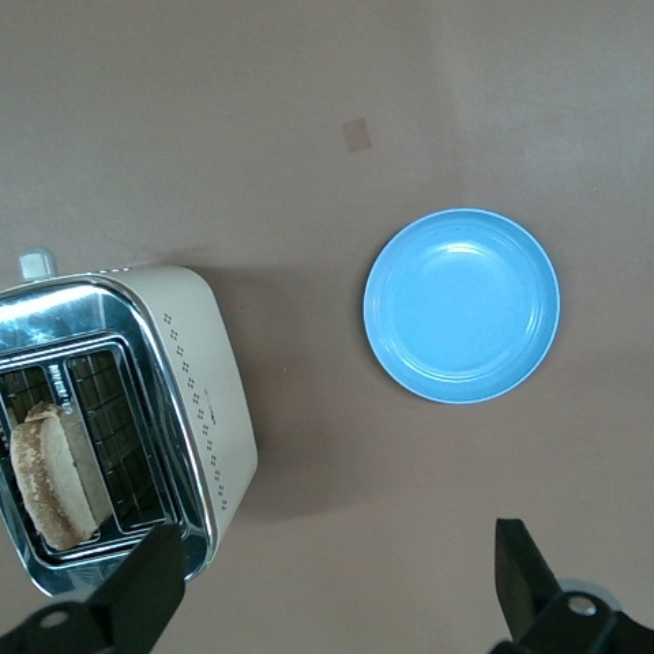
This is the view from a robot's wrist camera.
fingertip-to-toaster @ (124, 346) lateral offset	left by 0.169 m
alignment offset from the gripper axis to the blue plate @ (461, 303)	right by 0.097 m and up by 0.059 m
the toaster @ (124, 346) height off gripper centerline, wrist view	up by 0.034 m
side offset from the jaws to the slice @ (55, 469)	left by 0.207 m
the blue plate @ (461, 303) forward separation from the fingertips along the tool axis	0.390 m
